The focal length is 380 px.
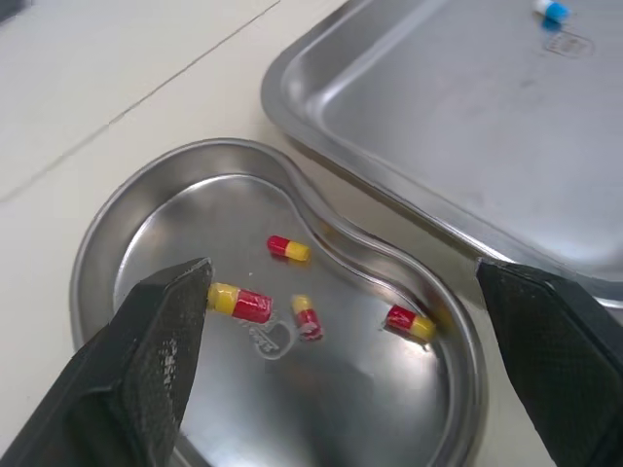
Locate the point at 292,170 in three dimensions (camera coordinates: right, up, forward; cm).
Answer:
(-0.9, 2.8, 16.9)

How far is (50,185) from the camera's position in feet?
0.718

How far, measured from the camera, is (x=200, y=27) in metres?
0.276

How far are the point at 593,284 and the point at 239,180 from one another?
0.149 meters

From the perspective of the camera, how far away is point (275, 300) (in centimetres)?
16.0

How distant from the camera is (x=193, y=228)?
0.185 metres

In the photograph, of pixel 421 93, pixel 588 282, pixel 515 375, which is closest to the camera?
pixel 515 375

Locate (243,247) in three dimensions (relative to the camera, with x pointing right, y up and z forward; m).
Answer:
(-0.031, -0.006, 0.175)

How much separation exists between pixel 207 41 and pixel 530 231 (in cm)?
23.5

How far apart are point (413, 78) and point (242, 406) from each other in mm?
187

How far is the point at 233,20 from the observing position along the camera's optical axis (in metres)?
0.273

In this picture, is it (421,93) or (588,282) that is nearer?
(588,282)

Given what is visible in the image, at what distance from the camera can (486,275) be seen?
9.6 centimetres

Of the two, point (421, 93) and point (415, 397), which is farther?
point (421, 93)

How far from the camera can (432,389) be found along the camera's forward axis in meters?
0.130

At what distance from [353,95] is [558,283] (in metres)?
0.169

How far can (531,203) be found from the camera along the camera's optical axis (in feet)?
0.537

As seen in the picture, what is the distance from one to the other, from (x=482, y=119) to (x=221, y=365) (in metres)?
0.169

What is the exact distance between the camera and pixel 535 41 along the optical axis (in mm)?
212

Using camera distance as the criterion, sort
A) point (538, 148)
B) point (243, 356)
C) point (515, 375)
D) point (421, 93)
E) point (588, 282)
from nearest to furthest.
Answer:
point (515, 375)
point (588, 282)
point (243, 356)
point (538, 148)
point (421, 93)

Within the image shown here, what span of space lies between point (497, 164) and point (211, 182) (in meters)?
0.137

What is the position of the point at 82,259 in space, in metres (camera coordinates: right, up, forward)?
(-0.098, -0.011, 0.161)

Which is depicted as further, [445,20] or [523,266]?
[445,20]
